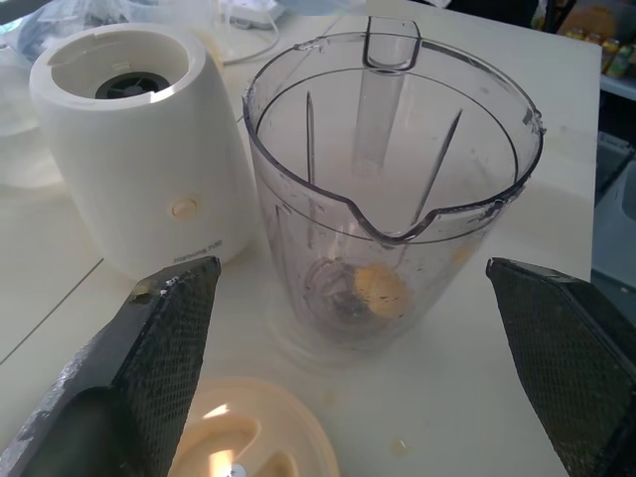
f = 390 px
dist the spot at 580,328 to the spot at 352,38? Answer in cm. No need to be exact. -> 18 cm
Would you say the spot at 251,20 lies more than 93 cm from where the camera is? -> no
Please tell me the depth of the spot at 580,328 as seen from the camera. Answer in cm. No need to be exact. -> 7 cm
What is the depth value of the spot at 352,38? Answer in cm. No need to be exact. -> 20 cm
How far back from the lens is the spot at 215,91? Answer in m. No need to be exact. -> 0.24 m
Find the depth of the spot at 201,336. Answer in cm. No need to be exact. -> 8 cm
